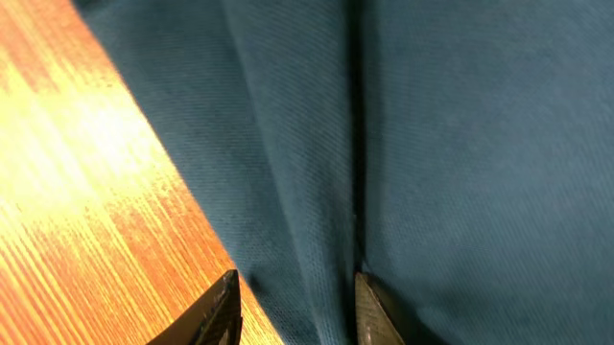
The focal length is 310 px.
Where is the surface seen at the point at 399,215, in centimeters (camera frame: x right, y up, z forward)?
(3.0, -1.4, 9.7)

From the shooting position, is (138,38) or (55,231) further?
(55,231)

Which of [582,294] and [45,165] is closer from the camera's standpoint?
[582,294]

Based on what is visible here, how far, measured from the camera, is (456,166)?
92mm

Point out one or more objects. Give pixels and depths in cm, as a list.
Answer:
- table (78, 134): 12.5 cm

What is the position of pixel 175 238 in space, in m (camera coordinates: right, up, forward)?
(-0.049, -0.025, 0.118)

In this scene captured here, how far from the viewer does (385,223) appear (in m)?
0.098

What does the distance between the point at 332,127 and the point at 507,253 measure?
0.063 metres

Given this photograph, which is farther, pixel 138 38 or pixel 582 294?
pixel 138 38

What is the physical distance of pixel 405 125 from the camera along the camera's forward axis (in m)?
0.094

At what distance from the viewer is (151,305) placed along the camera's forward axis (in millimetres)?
125

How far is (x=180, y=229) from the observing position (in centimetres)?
11.7

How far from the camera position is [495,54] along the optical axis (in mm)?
85

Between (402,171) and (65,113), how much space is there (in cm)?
13.2

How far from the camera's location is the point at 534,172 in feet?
0.285

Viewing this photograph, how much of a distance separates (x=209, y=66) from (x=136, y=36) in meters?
0.030

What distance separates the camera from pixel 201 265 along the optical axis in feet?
0.382

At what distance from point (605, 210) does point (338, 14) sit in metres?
0.089
